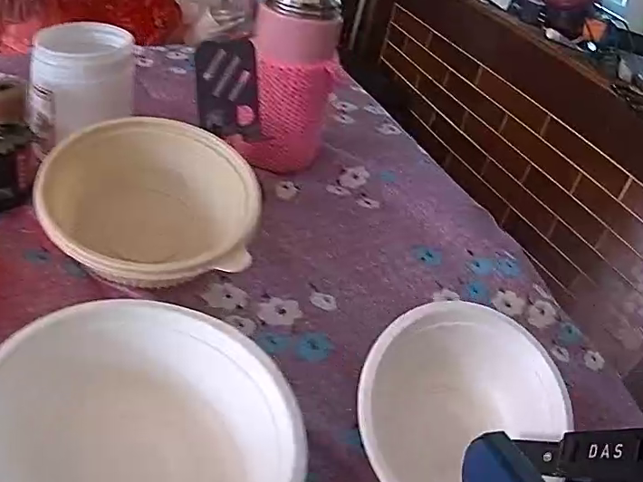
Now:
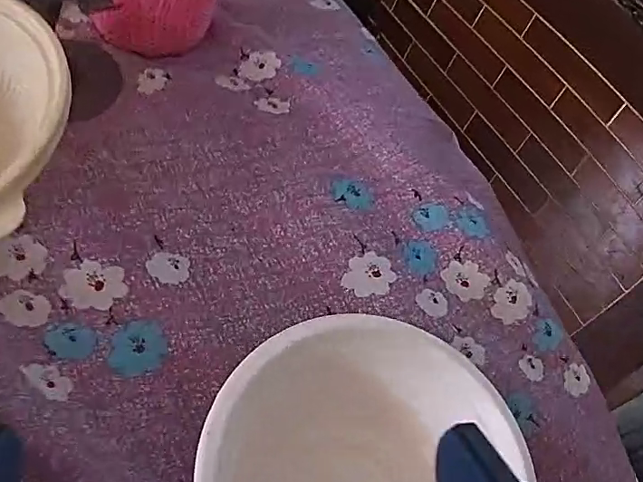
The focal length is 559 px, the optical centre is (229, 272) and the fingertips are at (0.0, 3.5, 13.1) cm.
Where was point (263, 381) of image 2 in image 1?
[391, 349]
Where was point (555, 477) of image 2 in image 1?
[586, 419]
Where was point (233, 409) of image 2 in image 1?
[376, 369]
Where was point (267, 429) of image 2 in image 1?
[398, 380]
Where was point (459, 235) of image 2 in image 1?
[501, 275]
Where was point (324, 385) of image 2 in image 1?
[431, 351]
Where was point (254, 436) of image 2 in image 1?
[390, 384]
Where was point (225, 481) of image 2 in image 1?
[377, 414]
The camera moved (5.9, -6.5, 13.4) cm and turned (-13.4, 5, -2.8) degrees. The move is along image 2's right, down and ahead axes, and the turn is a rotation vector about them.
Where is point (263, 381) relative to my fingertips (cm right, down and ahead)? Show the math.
Same point in image 1: (391, 349)
Lens distortion: small
With the camera's turn undone = (391, 349) rotated by (13.4, -5, 2.8) degrees = (338, 224)
Parallax in y = 224 - 381 = -157 px
Pixels from centre = 224 - 272 = -48 px
Depth = (focal length · move down - pixels from centre · move ahead) / parallax = (559 · (-6.5) - (-48) · 13.4) / (-157) = (-3633.5 - (-643.2)) / (-157) = -2990.3 / (-157) = 19.0 cm
Right of the camera = (x - centre x) · depth / focal length = (263 - 229) · 19.0 / 559 = 1.2 cm
Down from the camera = (y - centre y) · depth / focal length = (381 - 272) · 19.0 / 559 = 3.7 cm
From the fingertips = (right, down, depth) - fingertips = (1.2, 3.7, 19.0) - (0.0, 3.5, 13.1) = (1.2, 0.2, 5.9) cm
Is that point where the fingertips would close? no
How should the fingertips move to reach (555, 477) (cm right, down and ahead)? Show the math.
Same point in image 1: (586, 419)
Lens distortion: large, but it has little effect on this depth
With the camera's turn undone = (586, 419) rotated by (13.4, -5, 2.8) degrees = (506, 296)
Parallax in y = 296 - 477 = -181 px
Pixels from centre = 296 - 272 = 24 px
Depth = (focal length · move down - pixels from centre · move ahead) / parallax = (559 · (-6.5) - 24 · 13.4) / (-181) = (-3633.5 - 321.6) / (-181) = -3955.1 / (-181) = 21.9 cm
Right of the camera ≈ 15.5 cm
Down from the camera ≈ 9.7 cm
From the fingertips = (right, down, depth) - fingertips = (15.5, 9.7, 21.9) - (0.0, 3.5, 13.1) = (15.5, 6.2, 8.8) cm
Is that point where the fingertips would close? no
